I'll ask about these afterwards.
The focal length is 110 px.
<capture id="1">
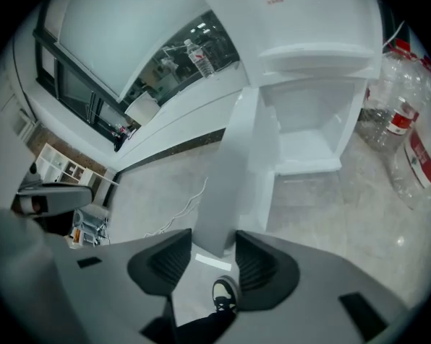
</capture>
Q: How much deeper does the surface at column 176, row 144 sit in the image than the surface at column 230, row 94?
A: 42cm
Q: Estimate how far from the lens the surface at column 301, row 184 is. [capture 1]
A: 39cm
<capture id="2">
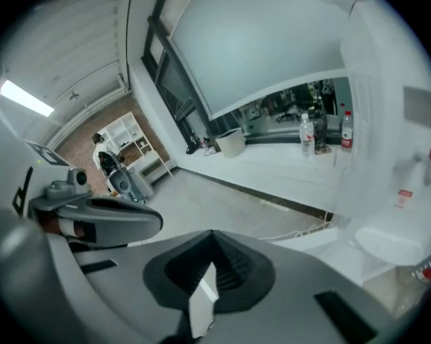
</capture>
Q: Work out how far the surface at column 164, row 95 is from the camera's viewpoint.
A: 162cm
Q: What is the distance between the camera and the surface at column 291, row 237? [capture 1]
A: 32cm
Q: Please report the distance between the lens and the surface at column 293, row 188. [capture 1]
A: 40cm
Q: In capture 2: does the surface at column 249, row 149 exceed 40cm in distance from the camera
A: yes
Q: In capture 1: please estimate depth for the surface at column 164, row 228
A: 64cm
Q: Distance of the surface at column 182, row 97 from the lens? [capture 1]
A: 54cm
